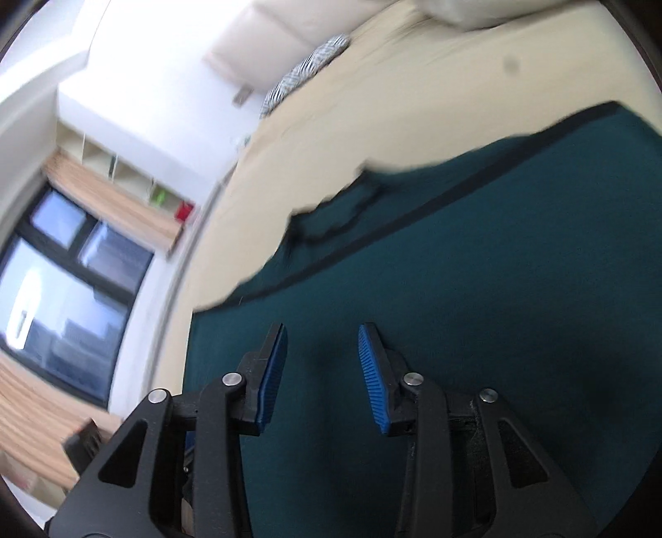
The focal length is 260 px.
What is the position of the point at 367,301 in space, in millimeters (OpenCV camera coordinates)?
(23, 18, 130)

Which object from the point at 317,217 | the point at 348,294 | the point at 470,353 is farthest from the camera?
the point at 317,217

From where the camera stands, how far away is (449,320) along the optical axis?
0.321 feet

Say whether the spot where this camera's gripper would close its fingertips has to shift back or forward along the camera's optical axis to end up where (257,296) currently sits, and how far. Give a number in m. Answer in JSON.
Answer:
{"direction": "forward", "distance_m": 0.074}

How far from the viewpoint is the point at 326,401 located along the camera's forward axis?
4.54 inches

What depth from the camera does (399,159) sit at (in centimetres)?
15.6

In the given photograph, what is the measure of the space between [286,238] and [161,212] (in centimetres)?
232.2

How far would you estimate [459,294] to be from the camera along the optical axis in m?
0.099

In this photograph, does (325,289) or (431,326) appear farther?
(325,289)

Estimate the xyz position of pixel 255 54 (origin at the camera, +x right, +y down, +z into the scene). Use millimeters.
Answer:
(-397, -1243, 1067)

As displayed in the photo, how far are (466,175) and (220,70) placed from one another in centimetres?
180.2

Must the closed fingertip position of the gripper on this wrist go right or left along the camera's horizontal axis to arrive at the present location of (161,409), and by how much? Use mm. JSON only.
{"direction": "left", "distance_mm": 49}

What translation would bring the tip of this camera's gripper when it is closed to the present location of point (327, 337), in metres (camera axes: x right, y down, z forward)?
(0.001, 0.002, 0.006)

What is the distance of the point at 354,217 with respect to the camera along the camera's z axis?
0.158 m

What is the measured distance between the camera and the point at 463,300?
3.83 inches

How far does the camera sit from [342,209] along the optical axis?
0.171 metres

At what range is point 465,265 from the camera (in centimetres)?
10.3

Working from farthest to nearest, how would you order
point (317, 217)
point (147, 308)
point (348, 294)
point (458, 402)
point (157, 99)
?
point (147, 308) > point (157, 99) > point (317, 217) > point (348, 294) > point (458, 402)

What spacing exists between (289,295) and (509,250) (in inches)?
5.38

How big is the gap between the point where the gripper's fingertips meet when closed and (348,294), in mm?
27

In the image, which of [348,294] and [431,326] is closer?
[431,326]

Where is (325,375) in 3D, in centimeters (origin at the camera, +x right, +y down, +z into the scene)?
(0.1, 5.6, 12.4)

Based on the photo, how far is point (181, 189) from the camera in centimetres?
171.8

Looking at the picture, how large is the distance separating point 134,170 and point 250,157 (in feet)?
6.458

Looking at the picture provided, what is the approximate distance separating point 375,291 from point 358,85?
0.342 metres

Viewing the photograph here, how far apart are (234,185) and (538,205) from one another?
2.065ft
